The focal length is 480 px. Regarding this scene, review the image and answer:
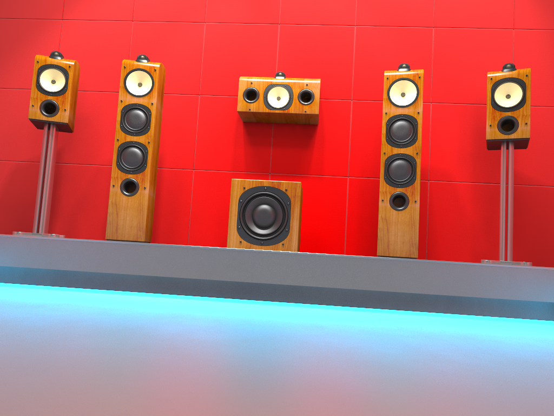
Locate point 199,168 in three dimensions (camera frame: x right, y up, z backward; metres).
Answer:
(-0.51, 0.26, -3.12)

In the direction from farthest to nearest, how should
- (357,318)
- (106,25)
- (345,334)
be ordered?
(106,25), (357,318), (345,334)

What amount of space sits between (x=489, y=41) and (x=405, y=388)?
9.17 ft

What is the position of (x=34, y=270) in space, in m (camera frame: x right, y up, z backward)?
(-1.28, -0.33, -2.53)

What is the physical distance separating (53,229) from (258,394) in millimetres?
2758

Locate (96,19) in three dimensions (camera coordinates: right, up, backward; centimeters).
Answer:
(-123, 129, -328)

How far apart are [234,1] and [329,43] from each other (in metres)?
0.70

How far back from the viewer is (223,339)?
4.23 feet

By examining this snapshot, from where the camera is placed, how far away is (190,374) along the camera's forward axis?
916mm

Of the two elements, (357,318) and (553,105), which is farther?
(553,105)

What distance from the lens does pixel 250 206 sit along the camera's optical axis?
245 centimetres

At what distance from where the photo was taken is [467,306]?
2.34 metres

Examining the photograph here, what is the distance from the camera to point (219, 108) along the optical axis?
3151 mm

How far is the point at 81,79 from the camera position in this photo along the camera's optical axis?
325 centimetres

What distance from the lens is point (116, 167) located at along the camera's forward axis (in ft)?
8.45

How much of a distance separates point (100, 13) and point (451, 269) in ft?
9.17

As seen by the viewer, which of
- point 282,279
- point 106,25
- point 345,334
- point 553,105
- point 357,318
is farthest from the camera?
point 106,25

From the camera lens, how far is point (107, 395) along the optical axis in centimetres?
76

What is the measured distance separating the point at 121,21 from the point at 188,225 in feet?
4.81

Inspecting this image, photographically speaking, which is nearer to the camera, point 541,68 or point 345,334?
point 345,334

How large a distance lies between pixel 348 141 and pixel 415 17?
0.92m

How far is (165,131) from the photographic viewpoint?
10.4ft

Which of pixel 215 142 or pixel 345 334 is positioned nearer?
pixel 345 334
